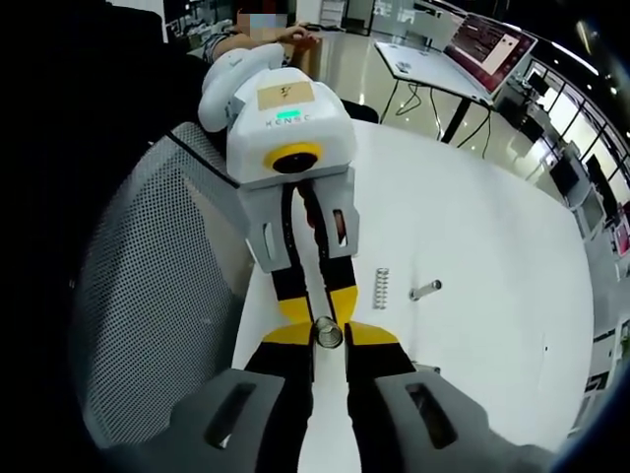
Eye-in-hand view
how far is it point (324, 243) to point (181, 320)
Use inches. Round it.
7 inches
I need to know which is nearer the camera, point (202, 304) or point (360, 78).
Point (202, 304)
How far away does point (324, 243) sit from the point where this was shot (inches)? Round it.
6 inches
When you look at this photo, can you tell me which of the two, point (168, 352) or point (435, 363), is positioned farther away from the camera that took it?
Point (435, 363)
